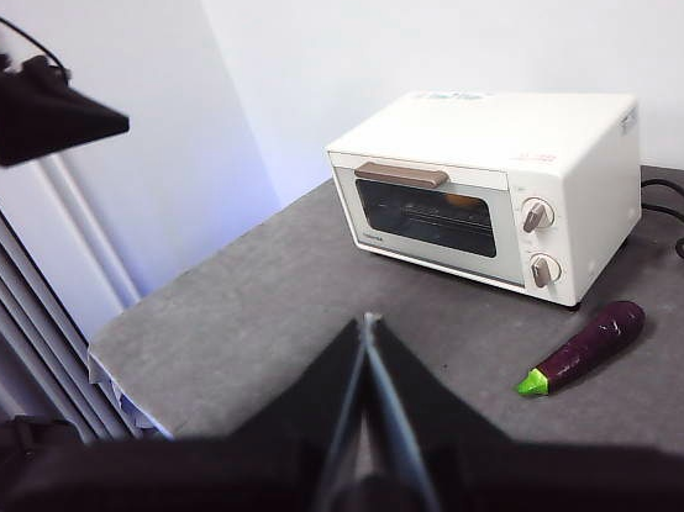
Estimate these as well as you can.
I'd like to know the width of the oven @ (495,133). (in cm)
27.4 cm, roughly.

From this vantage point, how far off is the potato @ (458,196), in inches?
Somewhere near 26.8 in.

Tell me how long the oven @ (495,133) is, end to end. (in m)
Probably 0.417 m.

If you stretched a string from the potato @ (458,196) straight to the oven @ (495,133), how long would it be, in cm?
Straight line: 9.3 cm.

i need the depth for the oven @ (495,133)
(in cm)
Maybe 69.1 cm.

